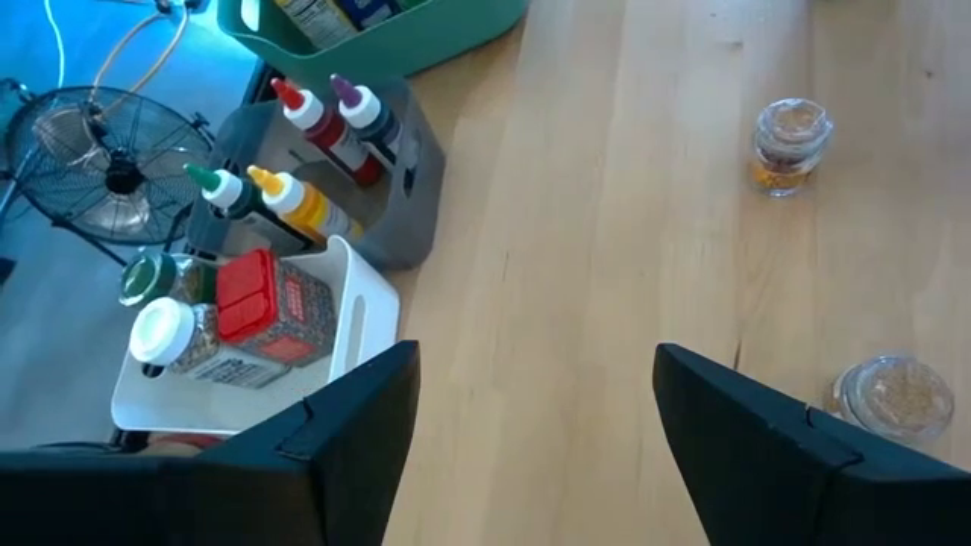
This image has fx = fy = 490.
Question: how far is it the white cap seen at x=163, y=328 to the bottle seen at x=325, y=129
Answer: 187 millimetres

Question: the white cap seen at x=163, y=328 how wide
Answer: 39 millimetres

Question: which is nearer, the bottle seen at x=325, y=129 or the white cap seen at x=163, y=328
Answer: The white cap

